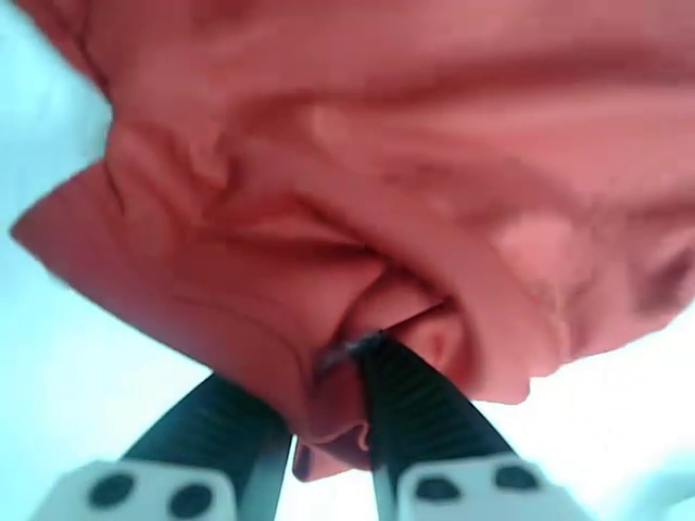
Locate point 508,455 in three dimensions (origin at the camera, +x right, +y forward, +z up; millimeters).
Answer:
(26, 84, -33)

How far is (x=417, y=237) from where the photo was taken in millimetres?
132

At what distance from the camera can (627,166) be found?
0.144 meters

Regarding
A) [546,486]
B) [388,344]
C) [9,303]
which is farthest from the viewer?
[9,303]

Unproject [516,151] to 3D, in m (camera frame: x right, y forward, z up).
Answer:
(0.044, 0.137, 0.031)

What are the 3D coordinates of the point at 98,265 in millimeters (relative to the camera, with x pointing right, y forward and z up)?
(-70, 132, -1)

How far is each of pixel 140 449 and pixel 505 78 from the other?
0.397 feet

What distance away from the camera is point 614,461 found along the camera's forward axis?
7.48 inches

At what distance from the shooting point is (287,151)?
12.9 centimetres

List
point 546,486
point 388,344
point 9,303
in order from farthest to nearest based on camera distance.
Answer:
1. point 9,303
2. point 388,344
3. point 546,486

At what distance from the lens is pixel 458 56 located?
0.425 ft

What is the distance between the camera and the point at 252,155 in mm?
129

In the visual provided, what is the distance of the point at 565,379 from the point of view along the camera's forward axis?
0.575 feet

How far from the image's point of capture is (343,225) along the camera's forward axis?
0.132 metres

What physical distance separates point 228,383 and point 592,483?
0.527ft

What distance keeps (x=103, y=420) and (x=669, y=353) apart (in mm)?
199

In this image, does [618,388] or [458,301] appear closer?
[458,301]

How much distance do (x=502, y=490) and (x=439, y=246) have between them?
0.071 metres

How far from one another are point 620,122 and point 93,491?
0.492 feet

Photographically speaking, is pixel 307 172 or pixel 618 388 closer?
pixel 307 172

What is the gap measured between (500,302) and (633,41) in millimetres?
80

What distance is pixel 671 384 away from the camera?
0.587 ft

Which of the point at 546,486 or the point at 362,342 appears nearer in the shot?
the point at 546,486
